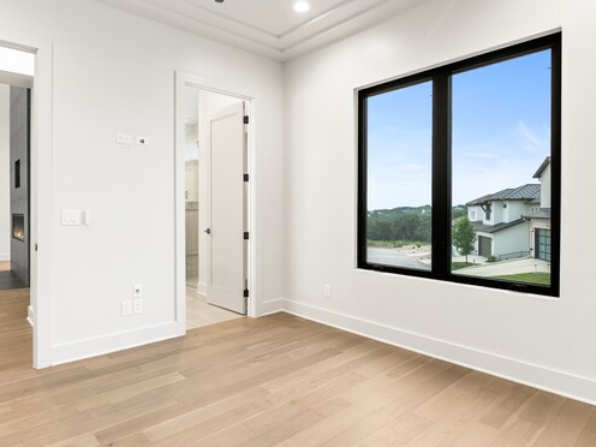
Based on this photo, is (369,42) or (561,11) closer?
(561,11)

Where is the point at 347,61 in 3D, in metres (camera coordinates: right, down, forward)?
(0.49, -1.58, 3.85)

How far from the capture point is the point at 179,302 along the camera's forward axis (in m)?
3.75

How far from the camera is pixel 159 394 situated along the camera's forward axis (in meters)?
2.61

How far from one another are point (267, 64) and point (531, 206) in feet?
10.1

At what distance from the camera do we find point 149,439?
2.11 meters

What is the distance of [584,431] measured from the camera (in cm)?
210

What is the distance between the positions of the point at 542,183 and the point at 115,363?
11.3 feet

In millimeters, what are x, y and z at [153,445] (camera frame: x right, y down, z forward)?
(-729, 1117, 2050)

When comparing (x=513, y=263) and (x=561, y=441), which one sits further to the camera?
(x=513, y=263)

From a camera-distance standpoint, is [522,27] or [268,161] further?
[268,161]

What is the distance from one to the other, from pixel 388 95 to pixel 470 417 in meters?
2.72

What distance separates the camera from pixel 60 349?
10.2 feet

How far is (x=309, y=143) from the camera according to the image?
169 inches

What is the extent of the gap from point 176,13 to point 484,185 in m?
3.00

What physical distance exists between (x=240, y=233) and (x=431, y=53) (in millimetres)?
2658

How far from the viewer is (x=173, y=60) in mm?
3697

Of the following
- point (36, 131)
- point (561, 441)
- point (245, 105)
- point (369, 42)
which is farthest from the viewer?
point (245, 105)

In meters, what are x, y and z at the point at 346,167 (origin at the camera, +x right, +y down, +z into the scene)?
(0.48, -0.55, 3.90)

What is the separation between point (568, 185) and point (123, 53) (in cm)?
355

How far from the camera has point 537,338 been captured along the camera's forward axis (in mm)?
2623

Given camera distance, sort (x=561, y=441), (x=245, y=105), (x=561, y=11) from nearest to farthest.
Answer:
(x=561, y=441)
(x=561, y=11)
(x=245, y=105)

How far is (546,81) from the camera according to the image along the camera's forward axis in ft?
8.85
